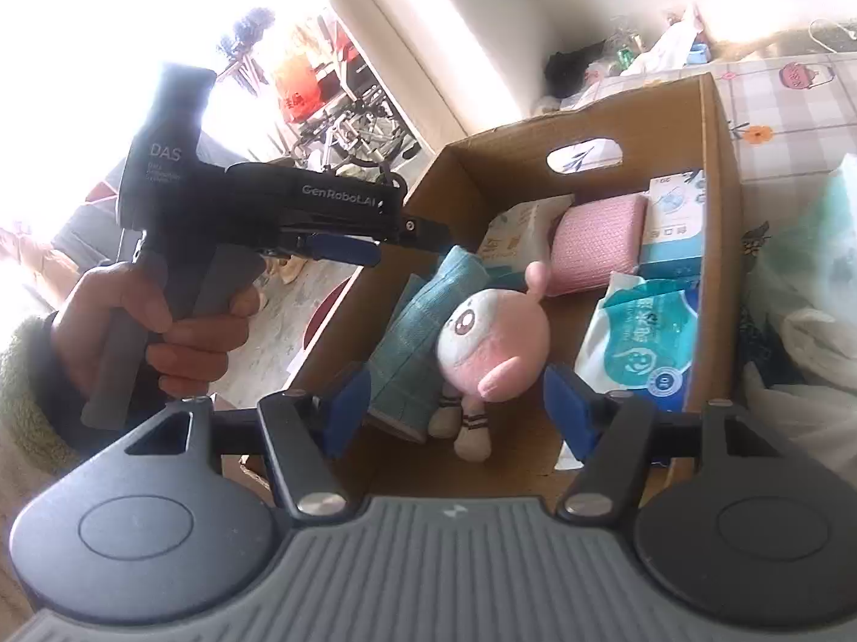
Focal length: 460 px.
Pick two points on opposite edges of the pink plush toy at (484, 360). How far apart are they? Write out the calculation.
Real span ~ 16.2 cm
Endpoints: (437, 437), (544, 265)
Span in the image = sqrt((544 - 437)**2 + (437 - 265)**2) = 203 px
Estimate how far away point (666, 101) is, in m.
0.347
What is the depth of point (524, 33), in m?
1.698
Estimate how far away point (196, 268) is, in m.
0.203
